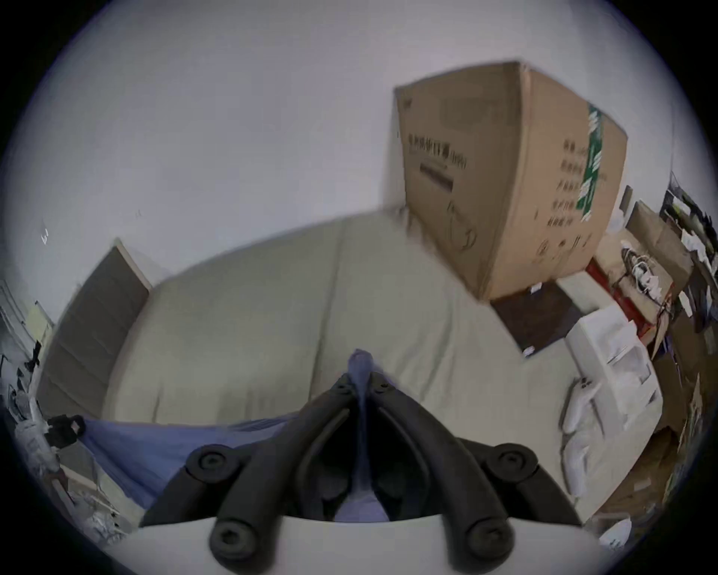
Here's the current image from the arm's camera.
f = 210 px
Looking at pixel 508,245 and pixel 408,258, the camera sits closer to pixel 508,245.
The z-distance from the camera to pixel 349,355 is 16.8 inches.
The estimated depth of pixel 476,131 from the camera is 11.7 inches.
Relative to the camera, pixel 373,330 sits at a depth of 18.1 inches.
